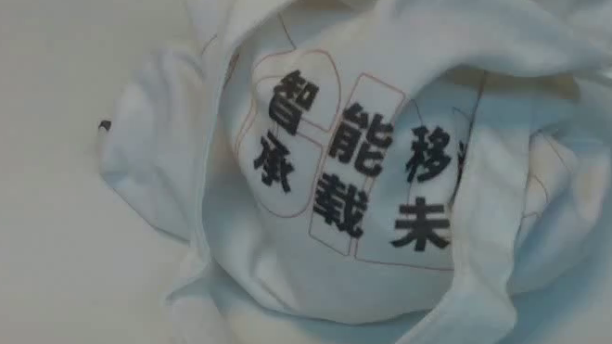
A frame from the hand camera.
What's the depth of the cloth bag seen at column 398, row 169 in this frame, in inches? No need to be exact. 10
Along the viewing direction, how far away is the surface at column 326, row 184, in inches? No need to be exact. 10
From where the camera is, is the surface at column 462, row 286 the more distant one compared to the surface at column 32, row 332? No.
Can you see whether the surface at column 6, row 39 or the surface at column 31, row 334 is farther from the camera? surface at column 6, row 39
